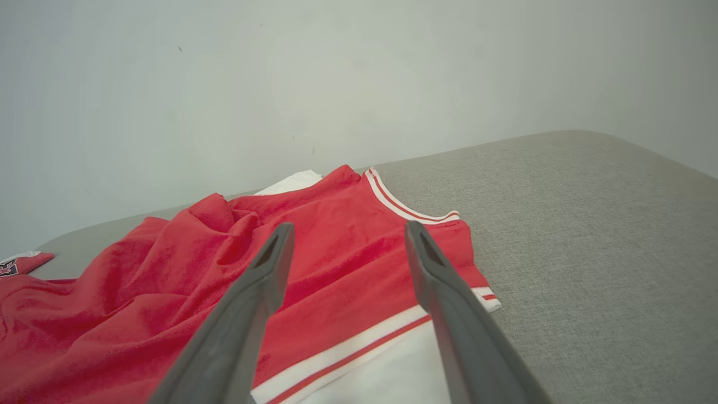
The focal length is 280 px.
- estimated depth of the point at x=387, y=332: 17.9 centimetres
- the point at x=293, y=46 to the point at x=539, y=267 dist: 52.9 centimetres
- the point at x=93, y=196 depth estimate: 66.0 centimetres
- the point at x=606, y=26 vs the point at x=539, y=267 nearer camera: the point at x=539, y=267
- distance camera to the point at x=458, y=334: 6.7 centimetres
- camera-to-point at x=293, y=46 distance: 49.5 centimetres
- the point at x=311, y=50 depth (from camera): 49.8 centimetres
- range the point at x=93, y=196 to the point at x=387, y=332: 85.8 centimetres
